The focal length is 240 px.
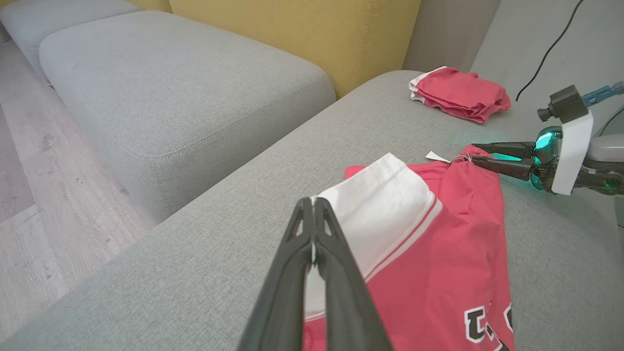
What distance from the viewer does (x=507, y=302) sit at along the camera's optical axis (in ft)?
0.69

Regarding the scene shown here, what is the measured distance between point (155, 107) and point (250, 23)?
21.58 inches

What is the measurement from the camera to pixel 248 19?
2.686 feet

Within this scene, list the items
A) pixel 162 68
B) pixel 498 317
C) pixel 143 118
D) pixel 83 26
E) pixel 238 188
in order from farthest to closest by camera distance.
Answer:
pixel 83 26, pixel 162 68, pixel 143 118, pixel 238 188, pixel 498 317

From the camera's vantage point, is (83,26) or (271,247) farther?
(83,26)

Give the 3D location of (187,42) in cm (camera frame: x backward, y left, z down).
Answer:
(-69.5, 37.0, -42.8)

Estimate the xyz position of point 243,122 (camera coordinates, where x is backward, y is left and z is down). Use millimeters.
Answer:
(-504, 144, -136)

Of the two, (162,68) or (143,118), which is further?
(162,68)

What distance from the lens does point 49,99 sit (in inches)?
46.44

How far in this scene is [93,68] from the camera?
0.60 metres

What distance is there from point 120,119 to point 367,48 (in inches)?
24.24

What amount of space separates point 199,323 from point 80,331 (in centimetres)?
11.7

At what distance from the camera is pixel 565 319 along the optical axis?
8.52 inches

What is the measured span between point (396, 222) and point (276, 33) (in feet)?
2.73

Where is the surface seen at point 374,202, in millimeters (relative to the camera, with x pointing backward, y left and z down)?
(-150, -39, 11)

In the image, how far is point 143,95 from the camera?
506 millimetres

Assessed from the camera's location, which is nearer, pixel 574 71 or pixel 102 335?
pixel 102 335

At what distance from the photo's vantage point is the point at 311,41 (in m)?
0.70

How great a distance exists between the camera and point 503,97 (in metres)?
0.44

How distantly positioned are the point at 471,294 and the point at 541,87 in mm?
1011

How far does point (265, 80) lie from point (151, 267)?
0.47 metres

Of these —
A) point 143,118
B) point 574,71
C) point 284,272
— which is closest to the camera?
point 284,272

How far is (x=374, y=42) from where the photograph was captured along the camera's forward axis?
632mm
